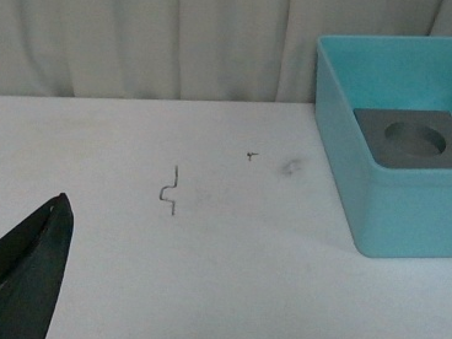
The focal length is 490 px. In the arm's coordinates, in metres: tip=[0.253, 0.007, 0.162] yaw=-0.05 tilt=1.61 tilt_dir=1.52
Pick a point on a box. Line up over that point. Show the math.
Box: pixel (414, 215)
Going straight down, the gripper lands: below the image
Offset right in the image ≈ 0.154 m
Offset up in the image ≈ 0.215 m
Image right, in the arm's axes = (cos(yaw), sin(yaw)) = (cos(-0.05), sin(-0.05)) = (0.999, -0.050)
Image up, in the arm's axes = (-sin(yaw), cos(yaw)) = (0.050, 0.999)
Move = offset right × image right + offset up × image up = 0.154 × (0.999, -0.050) + 0.215 × (0.050, 0.999) = (0.165, 0.207) m
Target = tip + move = (0.253, 0.007) + (0.165, 0.207) = (0.418, 0.214) m
Distance to move = √(0.165² + 0.207²) = 0.265 m
Lined up already (within 0.02 m)? 0.265 ≥ 0.02, so no
